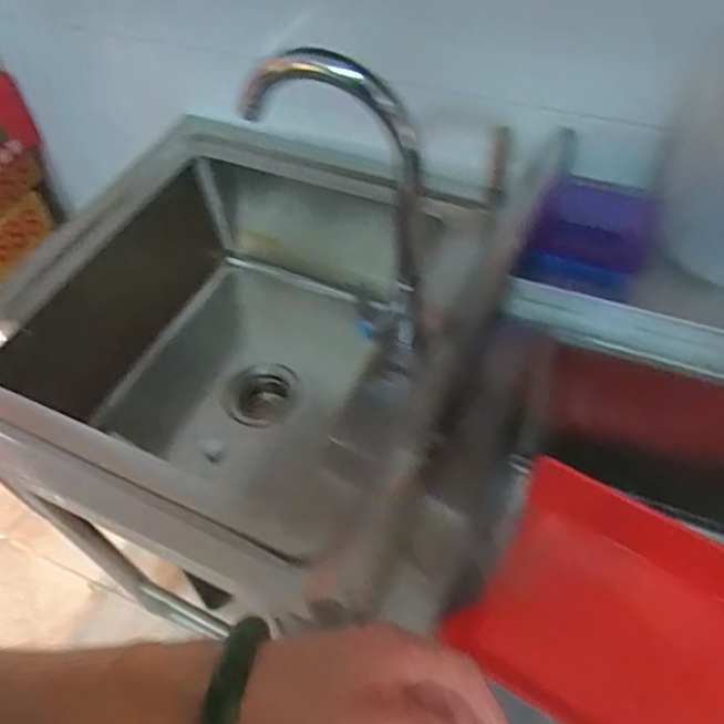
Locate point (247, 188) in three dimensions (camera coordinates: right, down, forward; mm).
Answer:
(-184, -278, 1015)

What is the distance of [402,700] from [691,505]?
669 mm

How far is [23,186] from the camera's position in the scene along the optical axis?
1.205 metres

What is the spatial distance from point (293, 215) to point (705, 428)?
704 millimetres

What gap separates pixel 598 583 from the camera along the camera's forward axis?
2.793 ft

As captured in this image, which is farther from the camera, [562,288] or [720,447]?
[720,447]

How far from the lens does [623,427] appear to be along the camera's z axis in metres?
0.804

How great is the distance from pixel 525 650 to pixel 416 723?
26.06 inches

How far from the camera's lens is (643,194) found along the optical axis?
0.682 m

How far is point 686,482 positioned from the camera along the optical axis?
810mm

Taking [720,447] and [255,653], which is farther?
[720,447]

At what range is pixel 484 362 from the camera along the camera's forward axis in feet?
2.091

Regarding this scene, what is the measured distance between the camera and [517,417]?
70.3 cm

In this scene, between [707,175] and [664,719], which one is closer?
[707,175]

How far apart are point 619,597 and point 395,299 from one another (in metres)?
0.510

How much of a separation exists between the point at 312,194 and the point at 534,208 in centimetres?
47.3

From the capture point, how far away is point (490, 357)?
2.107 feet

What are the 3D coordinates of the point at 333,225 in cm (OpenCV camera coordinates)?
(-4.9, -23.9, 110.8)

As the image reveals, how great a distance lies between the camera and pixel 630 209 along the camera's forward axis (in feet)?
2.209

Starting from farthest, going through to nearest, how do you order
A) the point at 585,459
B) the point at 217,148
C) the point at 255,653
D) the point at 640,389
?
the point at 217,148 → the point at 585,459 → the point at 640,389 → the point at 255,653

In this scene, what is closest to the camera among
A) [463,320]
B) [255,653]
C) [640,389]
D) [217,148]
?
[255,653]

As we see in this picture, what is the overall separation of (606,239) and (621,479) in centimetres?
34.7

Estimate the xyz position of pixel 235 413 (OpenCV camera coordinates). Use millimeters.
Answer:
(-194, 79, 968)
